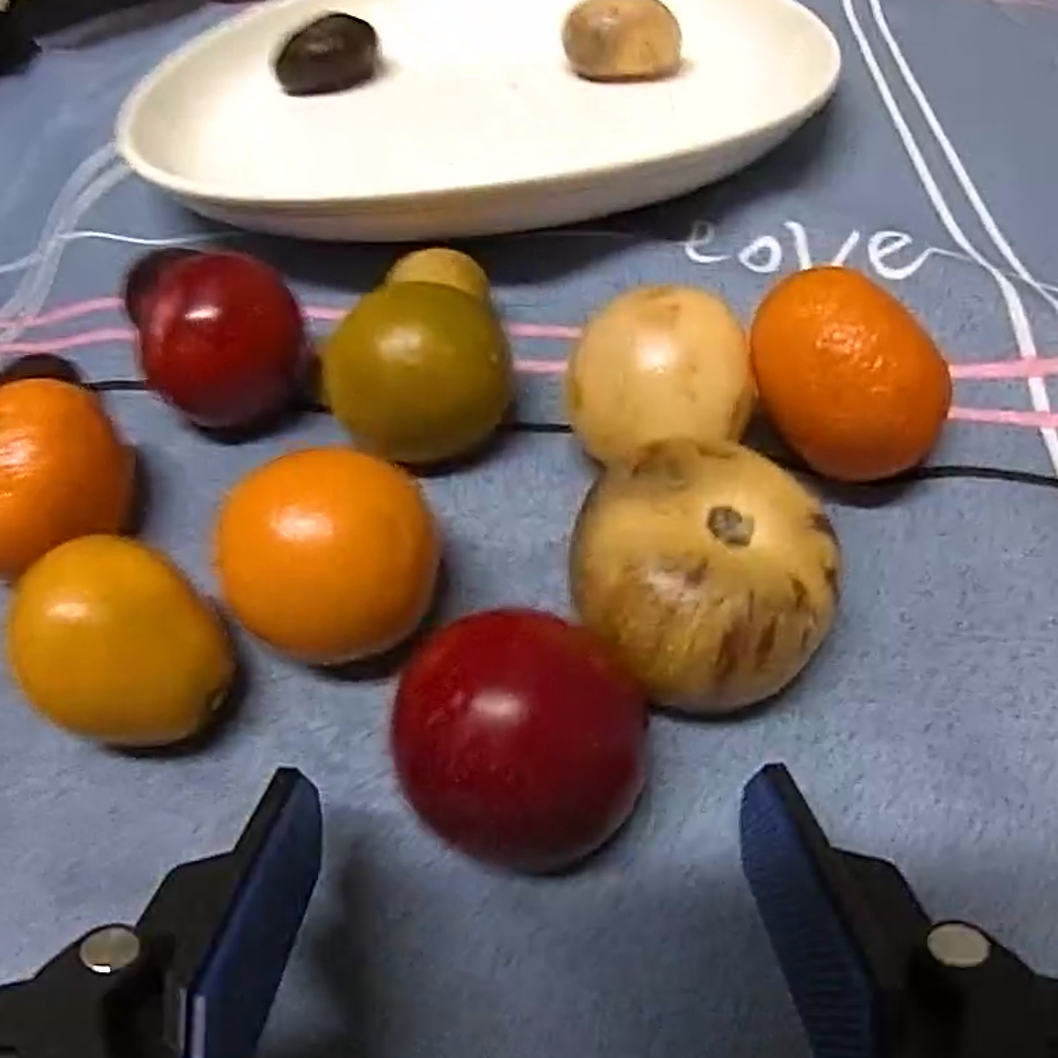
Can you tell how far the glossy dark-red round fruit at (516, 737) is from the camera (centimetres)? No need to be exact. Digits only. 11
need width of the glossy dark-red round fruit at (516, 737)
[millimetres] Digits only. 36
